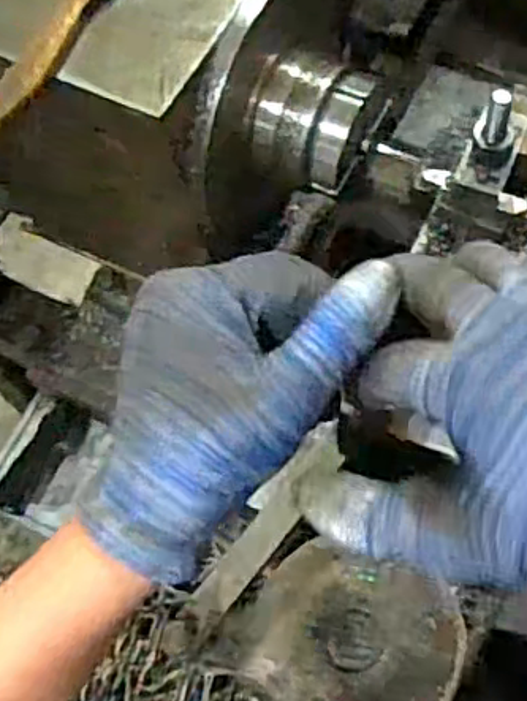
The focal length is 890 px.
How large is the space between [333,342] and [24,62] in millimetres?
220

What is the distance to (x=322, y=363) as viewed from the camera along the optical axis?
0.917 feet

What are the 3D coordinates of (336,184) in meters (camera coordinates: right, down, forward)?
(0.039, -0.087, 0.461)

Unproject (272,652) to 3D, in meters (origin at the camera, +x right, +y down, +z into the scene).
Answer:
(0.006, 0.141, 0.427)

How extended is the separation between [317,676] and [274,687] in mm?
20

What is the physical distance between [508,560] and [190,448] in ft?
0.335

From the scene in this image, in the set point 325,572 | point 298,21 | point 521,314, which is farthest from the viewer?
point 298,21

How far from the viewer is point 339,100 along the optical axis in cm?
44.5

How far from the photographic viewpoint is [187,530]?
29.2 cm

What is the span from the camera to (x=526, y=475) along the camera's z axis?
0.776 feet

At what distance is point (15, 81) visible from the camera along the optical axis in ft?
1.328

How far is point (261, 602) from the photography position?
43.5 centimetres

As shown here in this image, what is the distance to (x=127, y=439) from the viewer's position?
0.959 feet

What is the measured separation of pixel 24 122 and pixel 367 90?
256mm

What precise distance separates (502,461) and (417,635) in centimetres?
20.4

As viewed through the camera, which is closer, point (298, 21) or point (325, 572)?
point (325, 572)

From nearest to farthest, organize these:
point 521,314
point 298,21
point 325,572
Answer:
point 521,314 < point 325,572 < point 298,21

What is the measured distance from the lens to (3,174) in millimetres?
608

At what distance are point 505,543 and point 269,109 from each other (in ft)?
0.925

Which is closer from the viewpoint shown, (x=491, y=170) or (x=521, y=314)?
(x=521, y=314)

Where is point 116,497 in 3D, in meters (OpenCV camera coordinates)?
(-0.046, 0.047, 0.297)

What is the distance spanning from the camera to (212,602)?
43.2 cm
